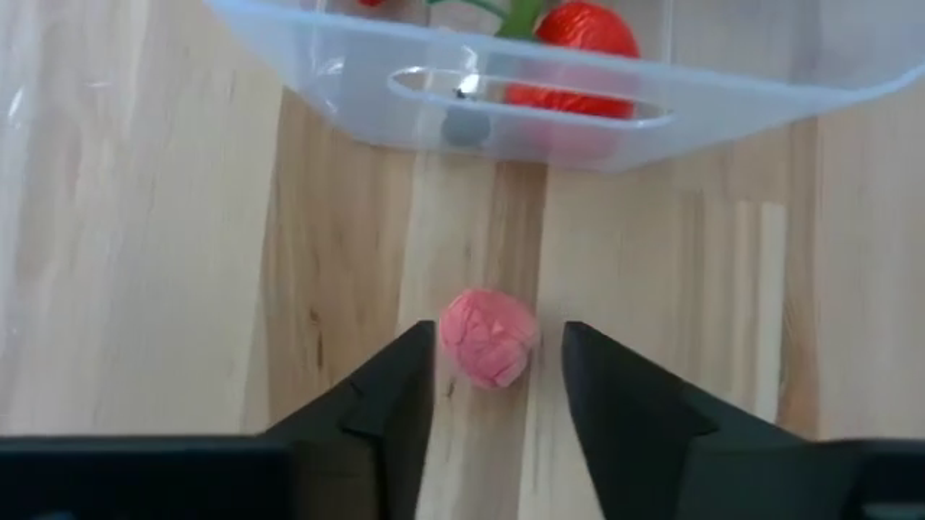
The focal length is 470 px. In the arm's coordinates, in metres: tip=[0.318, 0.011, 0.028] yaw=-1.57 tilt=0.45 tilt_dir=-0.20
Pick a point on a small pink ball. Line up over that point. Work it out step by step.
Small pink ball: pixel (489, 335)
Where the gripper would land: (496, 340)
Gap right in the image ≈ -0.002 m
Gap up in the image ≈ 0.001 m
Image right, in the arm's axes = (cos(yaw), sin(yaw)) = (cos(-1.57), sin(-1.57)) = (0.001, -1.000)
Image up, in the arm's axes = (-sin(yaw), cos(yaw)) = (1.000, 0.001)
Move = gap right × image right + gap up × image up = -0.002 × (0.001, -1.000) + 0.001 × (1.000, 0.001) = (0.001, 0.002) m
Target = tip + move = (0.318, 0.011) + (0.001, 0.002) = (0.319, 0.013) m
Length of the move = √(0.001² + 0.002²) = 0.002 m
Already lined up (within 0.02 m)? 0.002 < 0.02, so yes
